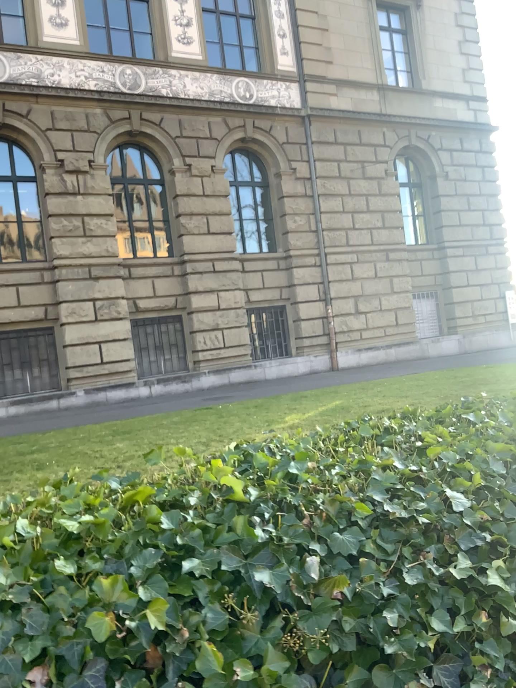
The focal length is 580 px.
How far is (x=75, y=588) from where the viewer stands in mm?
1021

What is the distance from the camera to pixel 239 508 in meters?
1.25

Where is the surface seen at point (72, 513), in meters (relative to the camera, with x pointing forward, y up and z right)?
(1.24, -0.38, -0.40)

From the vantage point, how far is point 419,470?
141cm

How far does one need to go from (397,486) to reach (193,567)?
50cm

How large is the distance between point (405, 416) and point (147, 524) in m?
1.06

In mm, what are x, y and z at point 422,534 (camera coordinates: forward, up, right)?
(1198, -413, 344)

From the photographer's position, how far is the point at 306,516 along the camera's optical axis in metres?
1.22

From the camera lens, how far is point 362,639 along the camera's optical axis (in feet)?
3.34

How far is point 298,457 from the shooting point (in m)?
1.55

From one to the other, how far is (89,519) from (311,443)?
707 millimetres

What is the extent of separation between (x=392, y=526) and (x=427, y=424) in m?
0.65

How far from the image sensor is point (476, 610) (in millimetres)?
1061

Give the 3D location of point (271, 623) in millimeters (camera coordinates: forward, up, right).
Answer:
(1018, -508, 26)

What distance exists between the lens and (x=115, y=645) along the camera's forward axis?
0.94m

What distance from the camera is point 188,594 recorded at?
1033 mm
